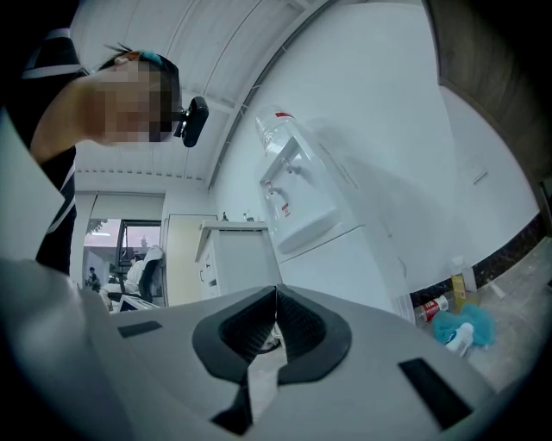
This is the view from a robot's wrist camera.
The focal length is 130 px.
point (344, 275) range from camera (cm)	25.3
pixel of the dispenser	(302, 208)
